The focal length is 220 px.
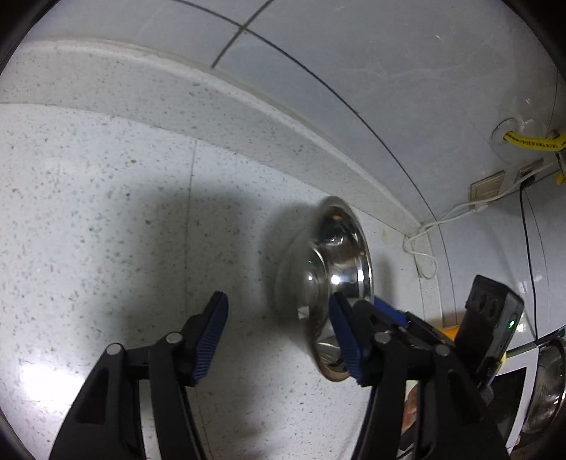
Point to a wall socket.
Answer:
[486,188]

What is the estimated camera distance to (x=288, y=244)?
0.515ft

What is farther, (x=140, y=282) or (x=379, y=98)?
(x=379, y=98)

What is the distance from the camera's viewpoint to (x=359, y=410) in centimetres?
15.6

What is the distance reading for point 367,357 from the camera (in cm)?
6.6

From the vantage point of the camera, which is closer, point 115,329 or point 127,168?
point 115,329

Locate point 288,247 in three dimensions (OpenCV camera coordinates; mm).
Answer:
(6, 6, 155)

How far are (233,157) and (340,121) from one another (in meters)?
0.081

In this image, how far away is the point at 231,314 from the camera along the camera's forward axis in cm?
11.1

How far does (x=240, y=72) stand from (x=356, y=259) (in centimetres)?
15.2

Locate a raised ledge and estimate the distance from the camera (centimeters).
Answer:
(212, 92), 9.2 centimeters

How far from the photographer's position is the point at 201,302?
0.102m

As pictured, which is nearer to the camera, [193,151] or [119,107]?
[119,107]

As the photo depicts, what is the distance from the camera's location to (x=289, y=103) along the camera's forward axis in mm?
119

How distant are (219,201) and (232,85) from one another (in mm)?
71

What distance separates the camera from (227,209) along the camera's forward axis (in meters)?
0.130

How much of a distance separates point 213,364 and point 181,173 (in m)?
0.107

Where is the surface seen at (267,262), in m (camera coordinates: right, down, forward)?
(-0.009, 0.016, 0.139)

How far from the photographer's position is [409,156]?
0.175 meters
